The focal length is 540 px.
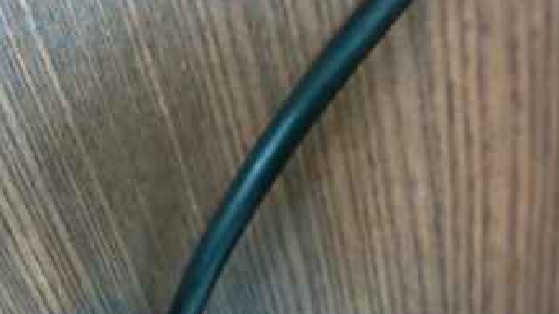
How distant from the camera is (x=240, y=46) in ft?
0.31

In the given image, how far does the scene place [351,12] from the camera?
97 millimetres

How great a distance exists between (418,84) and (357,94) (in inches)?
0.45

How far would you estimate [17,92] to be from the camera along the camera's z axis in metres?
0.09

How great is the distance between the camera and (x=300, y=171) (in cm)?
10.5

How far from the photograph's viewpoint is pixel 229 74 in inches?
3.81

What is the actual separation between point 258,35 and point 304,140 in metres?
0.02

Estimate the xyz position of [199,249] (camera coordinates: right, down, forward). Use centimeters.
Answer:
(-1.5, 1.7, 9.9)

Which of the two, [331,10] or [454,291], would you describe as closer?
[331,10]

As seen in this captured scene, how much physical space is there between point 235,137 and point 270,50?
1.7cm

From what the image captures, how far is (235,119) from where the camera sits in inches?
3.92

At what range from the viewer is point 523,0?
0.334 feet

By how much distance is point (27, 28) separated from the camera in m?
0.09

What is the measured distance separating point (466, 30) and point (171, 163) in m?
0.06

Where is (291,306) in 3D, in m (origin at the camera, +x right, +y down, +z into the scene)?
(0.002, 0.032, 0.114)

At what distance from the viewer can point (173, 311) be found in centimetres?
10.3

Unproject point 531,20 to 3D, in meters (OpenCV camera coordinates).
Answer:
(0.045, -0.024, 0.103)

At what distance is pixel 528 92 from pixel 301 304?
61 mm

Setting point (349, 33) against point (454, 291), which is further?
point (454, 291)
